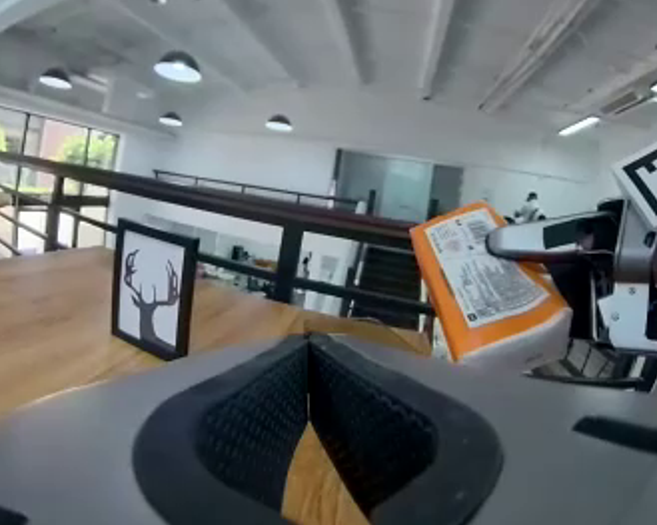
<question>The surface at (434,48) is how far from the surface at (180,216)?</question>
<answer>6.78 metres</answer>
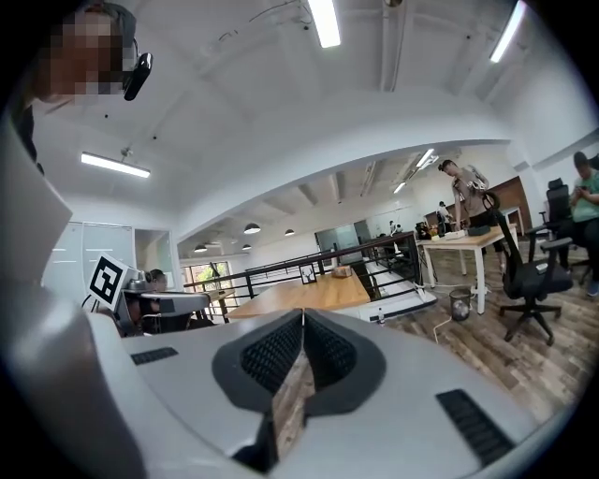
<question>The surface at (401,129) is how far from the surface at (199,137)?</question>
<answer>3.73 metres</answer>
